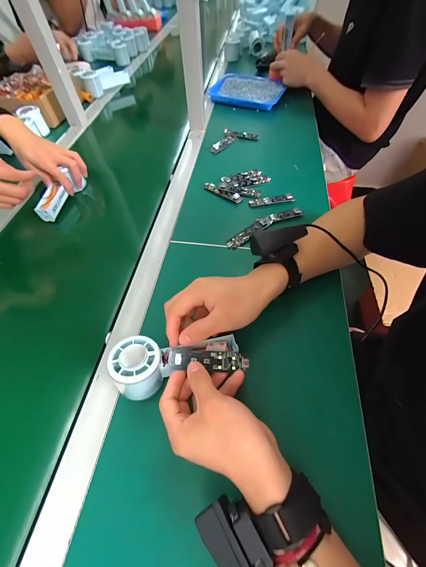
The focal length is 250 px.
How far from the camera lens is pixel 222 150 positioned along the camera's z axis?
62.2 cm

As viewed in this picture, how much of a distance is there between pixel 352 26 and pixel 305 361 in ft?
2.729

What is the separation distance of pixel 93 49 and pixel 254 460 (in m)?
1.380

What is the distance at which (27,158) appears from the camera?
47.8cm

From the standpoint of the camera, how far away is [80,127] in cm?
68.8

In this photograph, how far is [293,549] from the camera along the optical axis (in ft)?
0.576

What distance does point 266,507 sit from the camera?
0.187 meters

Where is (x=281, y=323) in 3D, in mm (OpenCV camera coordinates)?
(103, 60, 367)

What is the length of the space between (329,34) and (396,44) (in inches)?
10.55

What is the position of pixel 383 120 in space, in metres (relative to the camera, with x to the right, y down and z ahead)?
(0.432, -0.413, 0.621)

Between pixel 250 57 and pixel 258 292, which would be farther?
pixel 250 57

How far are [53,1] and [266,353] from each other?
5.439ft

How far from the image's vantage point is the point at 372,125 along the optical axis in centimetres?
64.7

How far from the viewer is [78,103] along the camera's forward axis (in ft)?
2.208

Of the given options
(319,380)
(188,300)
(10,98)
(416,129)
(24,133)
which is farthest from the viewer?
(416,129)

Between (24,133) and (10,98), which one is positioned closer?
(24,133)

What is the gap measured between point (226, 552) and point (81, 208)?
615 millimetres

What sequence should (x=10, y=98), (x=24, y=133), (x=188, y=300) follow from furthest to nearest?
(x=10, y=98) → (x=24, y=133) → (x=188, y=300)

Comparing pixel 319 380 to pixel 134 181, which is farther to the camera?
pixel 134 181

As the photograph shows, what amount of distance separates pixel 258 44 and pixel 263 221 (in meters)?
1.022

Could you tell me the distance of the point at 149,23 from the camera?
3.845ft

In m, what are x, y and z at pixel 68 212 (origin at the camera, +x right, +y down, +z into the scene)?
(-0.311, -0.154, 0.528)

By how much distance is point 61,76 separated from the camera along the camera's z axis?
1.968ft
